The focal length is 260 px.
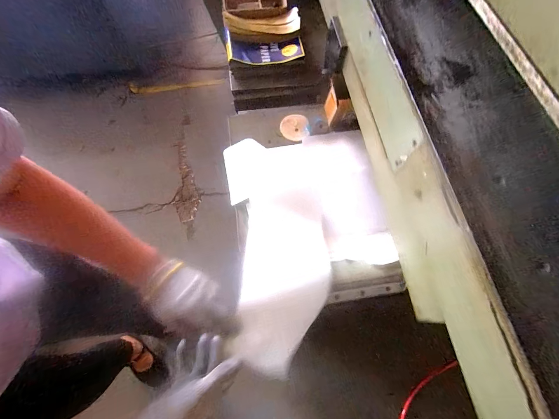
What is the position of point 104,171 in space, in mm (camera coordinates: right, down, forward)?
(-911, -199, 1334)

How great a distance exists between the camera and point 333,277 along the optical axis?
682 mm

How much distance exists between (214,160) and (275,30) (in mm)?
694

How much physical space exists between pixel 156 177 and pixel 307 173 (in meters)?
0.920

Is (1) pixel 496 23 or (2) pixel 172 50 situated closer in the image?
(1) pixel 496 23

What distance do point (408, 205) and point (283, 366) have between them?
1.848 ft

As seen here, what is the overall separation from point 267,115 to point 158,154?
818 millimetres

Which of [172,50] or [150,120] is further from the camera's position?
[172,50]

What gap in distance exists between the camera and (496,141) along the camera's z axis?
1.398ft

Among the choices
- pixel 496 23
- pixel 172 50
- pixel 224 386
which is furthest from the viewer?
pixel 172 50

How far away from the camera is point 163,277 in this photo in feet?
1.252

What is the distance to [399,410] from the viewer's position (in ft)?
3.364

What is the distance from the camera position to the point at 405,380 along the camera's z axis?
1.070 m

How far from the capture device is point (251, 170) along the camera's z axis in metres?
0.877

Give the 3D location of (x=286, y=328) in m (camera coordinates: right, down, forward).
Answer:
(0.014, 0.243, 0.521)

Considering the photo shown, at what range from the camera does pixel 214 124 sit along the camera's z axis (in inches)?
58.67

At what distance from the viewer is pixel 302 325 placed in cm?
53.9

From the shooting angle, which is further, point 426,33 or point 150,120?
point 150,120

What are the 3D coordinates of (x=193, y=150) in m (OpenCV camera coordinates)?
(-0.482, -0.331, 1.444)

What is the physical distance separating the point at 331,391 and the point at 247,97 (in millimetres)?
1280

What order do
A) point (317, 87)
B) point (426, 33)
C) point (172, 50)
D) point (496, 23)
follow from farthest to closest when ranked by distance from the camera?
point (172, 50), point (317, 87), point (426, 33), point (496, 23)

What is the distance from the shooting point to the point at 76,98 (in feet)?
4.810

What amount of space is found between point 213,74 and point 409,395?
75.92 inches
